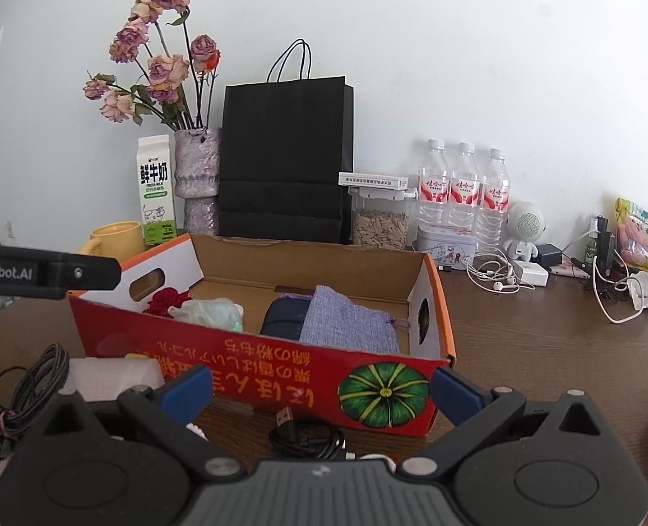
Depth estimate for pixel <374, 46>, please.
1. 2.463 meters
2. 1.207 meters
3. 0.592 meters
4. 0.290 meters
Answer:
3
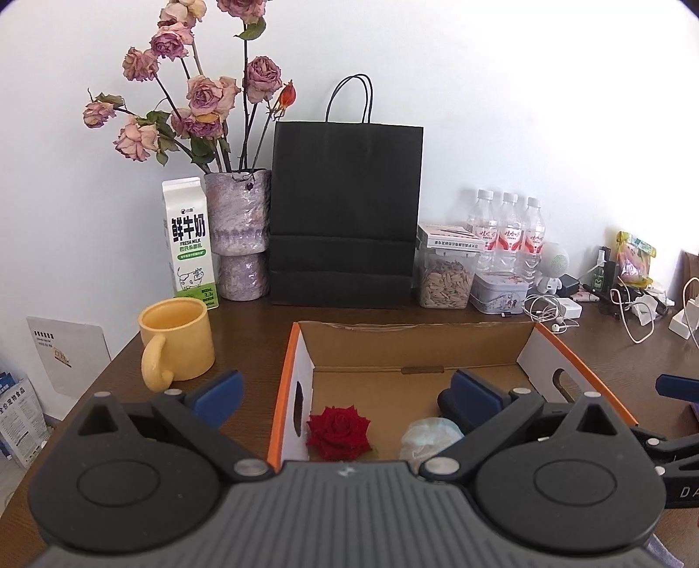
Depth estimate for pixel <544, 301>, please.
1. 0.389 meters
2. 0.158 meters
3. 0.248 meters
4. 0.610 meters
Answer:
4
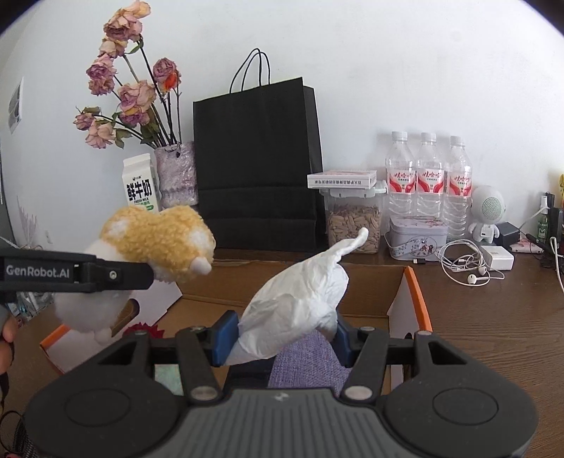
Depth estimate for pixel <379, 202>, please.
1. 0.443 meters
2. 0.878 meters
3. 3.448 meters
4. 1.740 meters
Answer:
1
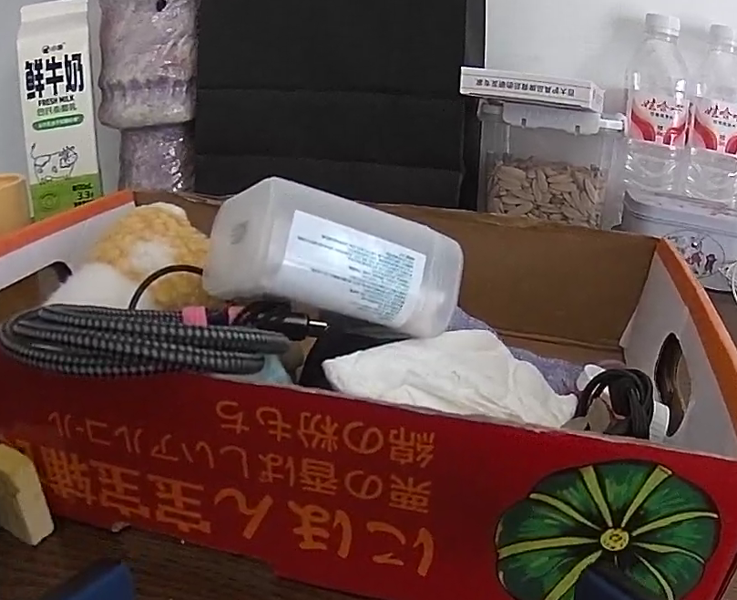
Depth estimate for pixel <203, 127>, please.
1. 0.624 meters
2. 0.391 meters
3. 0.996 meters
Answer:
1
